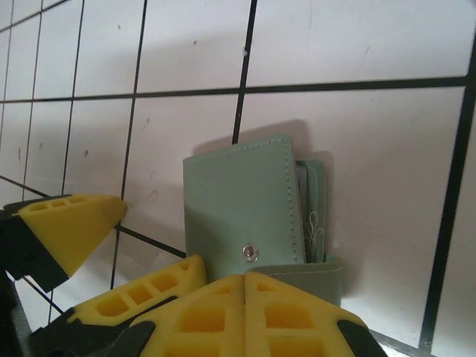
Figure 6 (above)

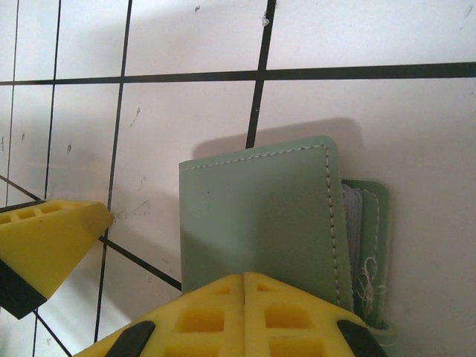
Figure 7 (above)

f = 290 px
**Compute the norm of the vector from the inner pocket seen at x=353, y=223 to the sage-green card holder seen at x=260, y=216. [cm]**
2.9

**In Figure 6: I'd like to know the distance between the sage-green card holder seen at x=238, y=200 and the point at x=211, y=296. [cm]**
6.8

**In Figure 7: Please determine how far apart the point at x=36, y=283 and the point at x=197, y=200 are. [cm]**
12.1

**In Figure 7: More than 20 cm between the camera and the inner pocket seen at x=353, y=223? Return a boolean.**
false

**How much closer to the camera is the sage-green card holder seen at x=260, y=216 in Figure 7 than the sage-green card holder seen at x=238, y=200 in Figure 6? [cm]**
4.3

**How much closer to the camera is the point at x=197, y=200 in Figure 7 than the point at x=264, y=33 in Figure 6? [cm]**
3.7

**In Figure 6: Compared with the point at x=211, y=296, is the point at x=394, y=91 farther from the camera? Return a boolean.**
true

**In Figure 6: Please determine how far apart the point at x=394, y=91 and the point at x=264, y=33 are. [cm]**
7.3

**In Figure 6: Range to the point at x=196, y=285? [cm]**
13.5

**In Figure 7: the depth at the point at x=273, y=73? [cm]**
11.1

